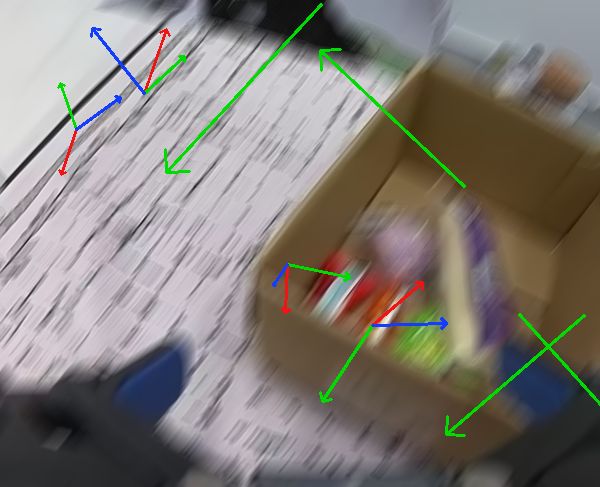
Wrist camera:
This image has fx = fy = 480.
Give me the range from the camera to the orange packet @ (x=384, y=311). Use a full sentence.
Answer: Judging by eye, the orange packet @ (x=384, y=311) is 263 mm from the camera.
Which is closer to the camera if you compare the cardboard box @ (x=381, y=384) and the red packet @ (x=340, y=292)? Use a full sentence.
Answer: Between the red packet @ (x=340, y=292) and the cardboard box @ (x=381, y=384), the nearer to the camera turns out to be the cardboard box.
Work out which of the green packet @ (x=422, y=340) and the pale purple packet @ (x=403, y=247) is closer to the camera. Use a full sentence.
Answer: Comparing how far the green packet @ (x=422, y=340) and the pale purple packet @ (x=403, y=247) are from the camera, the nearer is the green packet.
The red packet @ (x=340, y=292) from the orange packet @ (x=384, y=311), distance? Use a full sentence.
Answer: The red packet @ (x=340, y=292) and the orange packet @ (x=384, y=311) are 30 mm apart.
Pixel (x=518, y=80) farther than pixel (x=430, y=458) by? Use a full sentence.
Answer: In this image, pixel (x=518, y=80) is behind pixel (x=430, y=458) by roughly 889 mm.
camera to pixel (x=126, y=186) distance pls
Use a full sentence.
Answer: Looking through the camera, pixel (x=126, y=186) is about 337 mm away.
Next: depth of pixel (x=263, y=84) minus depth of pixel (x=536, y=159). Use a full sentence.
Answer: How much farther pixel (x=263, y=84) is than pixel (x=536, y=159) from the camera: 113 mm.
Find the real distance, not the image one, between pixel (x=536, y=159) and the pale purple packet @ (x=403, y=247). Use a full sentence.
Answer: In the real scene, pixel (x=536, y=159) and the pale purple packet @ (x=403, y=247) are separated by 121 mm, point to point.
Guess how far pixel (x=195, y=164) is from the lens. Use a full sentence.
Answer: The camera sees pixel (x=195, y=164) at a depth of 355 mm.
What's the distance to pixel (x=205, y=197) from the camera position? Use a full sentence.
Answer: Judging by eye, pixel (x=205, y=197) is 337 mm from the camera.
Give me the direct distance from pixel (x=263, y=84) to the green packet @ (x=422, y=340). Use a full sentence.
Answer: The distance separating pixel (x=263, y=84) and the green packet @ (x=422, y=340) is roughly 280 mm.
